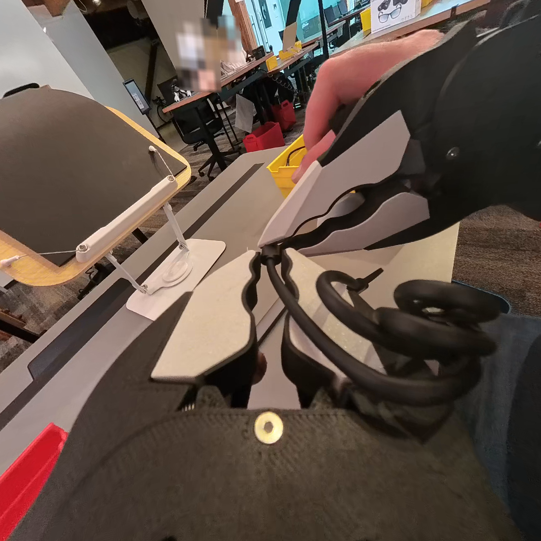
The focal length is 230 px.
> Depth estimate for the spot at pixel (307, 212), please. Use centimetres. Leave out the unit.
13.1
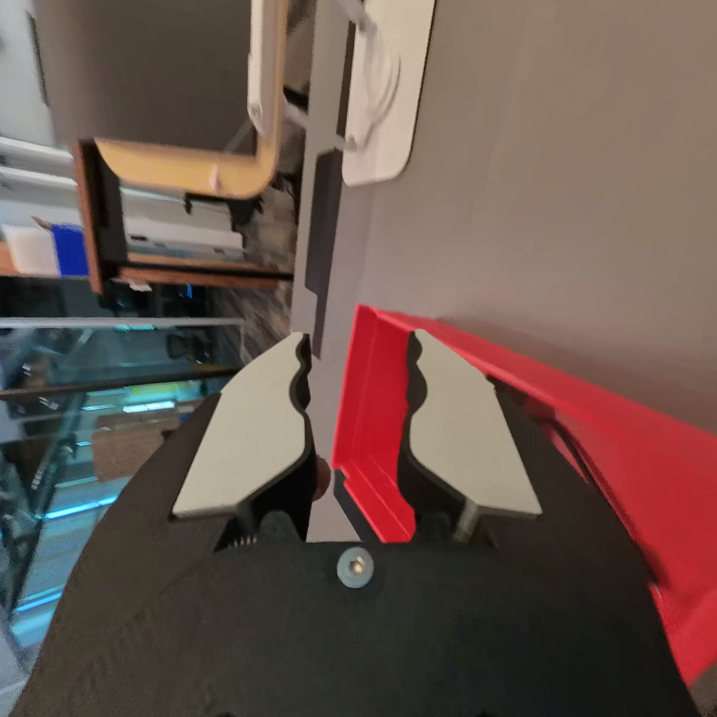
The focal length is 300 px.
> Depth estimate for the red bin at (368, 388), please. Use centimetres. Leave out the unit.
35.5
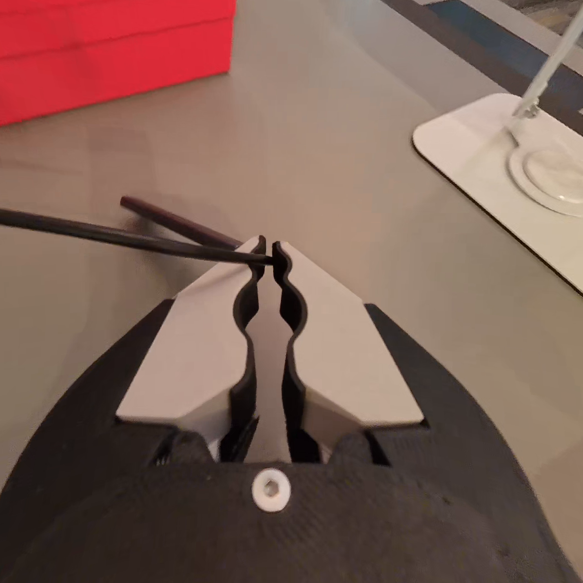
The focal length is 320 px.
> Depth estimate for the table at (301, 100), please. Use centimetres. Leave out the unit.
31.0
